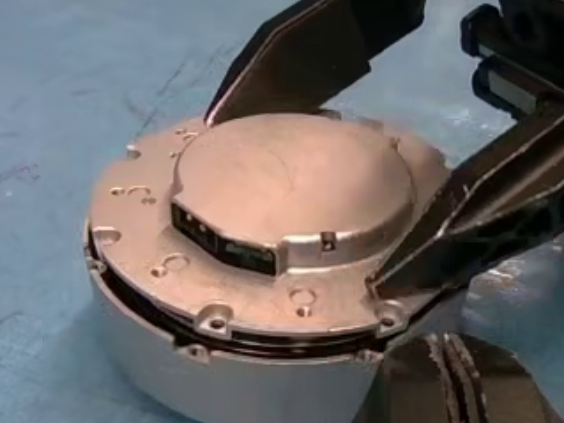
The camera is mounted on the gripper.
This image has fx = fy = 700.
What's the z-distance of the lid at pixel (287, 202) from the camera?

159 mm

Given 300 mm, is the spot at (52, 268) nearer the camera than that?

yes

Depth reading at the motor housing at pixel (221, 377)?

146 mm

